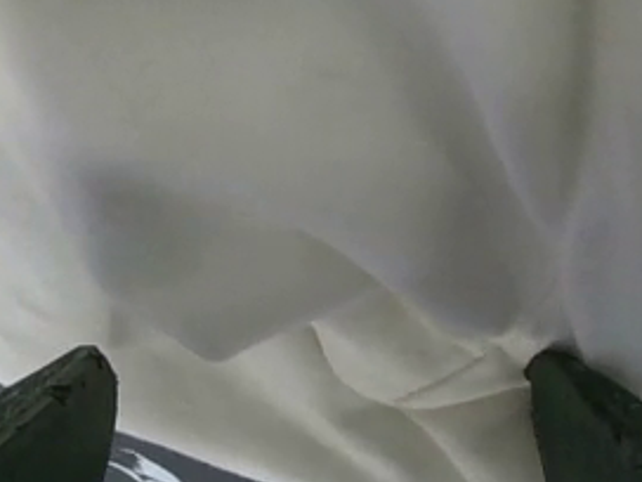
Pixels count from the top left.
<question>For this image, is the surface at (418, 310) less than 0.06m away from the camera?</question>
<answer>No.</answer>
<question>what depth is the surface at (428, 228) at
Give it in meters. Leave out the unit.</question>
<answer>0.126</answer>
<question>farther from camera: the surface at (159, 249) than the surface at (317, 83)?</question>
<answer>Yes.</answer>
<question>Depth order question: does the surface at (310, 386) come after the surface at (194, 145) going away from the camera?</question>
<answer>Yes.</answer>
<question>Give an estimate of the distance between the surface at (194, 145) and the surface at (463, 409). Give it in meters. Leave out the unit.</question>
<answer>0.060</answer>
